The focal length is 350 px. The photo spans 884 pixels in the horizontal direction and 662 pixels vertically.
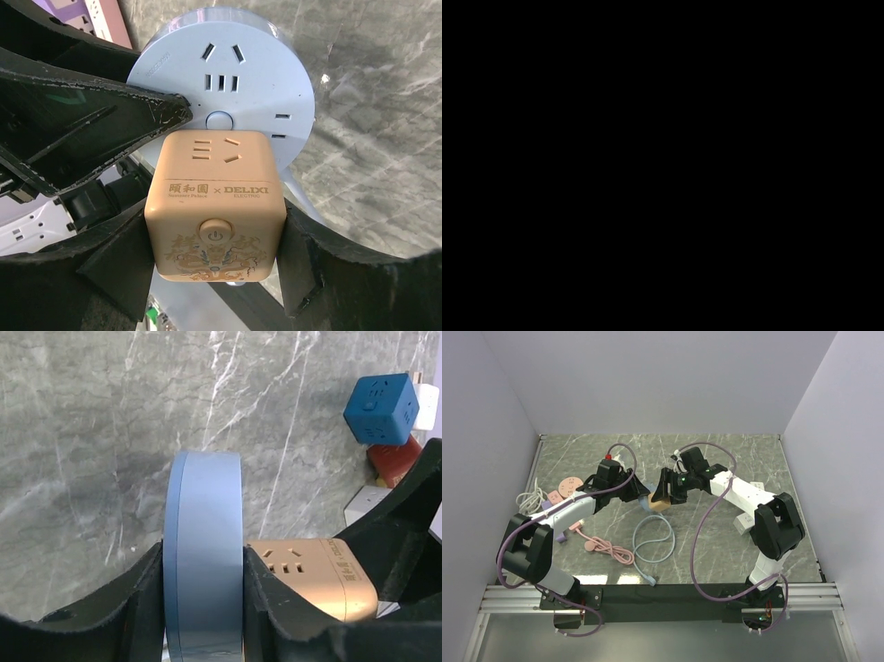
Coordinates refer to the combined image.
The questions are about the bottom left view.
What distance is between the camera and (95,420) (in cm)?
22.4

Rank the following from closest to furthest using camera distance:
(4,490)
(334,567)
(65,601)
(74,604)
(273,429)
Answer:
(74,604) → (334,567) → (4,490) → (65,601) → (273,429)

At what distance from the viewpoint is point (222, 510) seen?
0.412ft

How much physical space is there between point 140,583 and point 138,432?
16.6 centimetres

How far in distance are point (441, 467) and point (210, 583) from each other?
138 millimetres

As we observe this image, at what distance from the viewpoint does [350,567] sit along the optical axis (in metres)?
0.16

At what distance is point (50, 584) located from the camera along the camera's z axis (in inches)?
8.65

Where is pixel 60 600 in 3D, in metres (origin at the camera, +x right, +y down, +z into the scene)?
(-0.105, 0.068, 0.225)

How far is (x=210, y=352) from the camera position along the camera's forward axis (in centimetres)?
27.7

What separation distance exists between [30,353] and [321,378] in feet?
0.94

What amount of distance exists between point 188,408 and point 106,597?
20.5cm

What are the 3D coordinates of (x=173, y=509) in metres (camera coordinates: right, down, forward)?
(-0.017, 0.005, 0.125)

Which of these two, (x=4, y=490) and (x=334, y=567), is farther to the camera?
(x=4, y=490)

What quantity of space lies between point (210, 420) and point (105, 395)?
0.09 m

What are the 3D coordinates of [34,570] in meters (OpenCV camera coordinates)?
(-0.114, 0.045, 0.212)

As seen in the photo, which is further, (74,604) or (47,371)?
(47,371)

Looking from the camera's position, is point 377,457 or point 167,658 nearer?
point 167,658

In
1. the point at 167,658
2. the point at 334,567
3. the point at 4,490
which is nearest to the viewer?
the point at 334,567

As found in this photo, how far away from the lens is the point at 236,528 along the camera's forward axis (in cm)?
12.4

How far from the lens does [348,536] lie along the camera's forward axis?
193 millimetres

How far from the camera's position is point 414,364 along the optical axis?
54.5 centimetres

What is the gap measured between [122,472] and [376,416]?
296 millimetres

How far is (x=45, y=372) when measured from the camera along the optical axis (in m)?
0.20
